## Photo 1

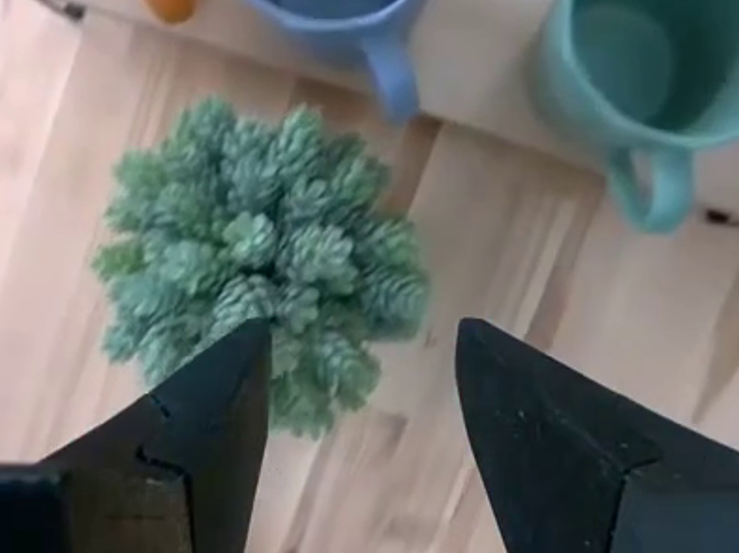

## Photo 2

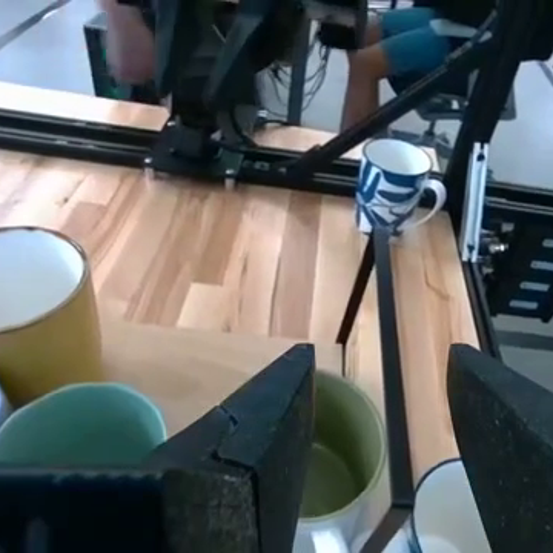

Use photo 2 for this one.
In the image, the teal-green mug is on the left.
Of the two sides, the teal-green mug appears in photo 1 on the right.
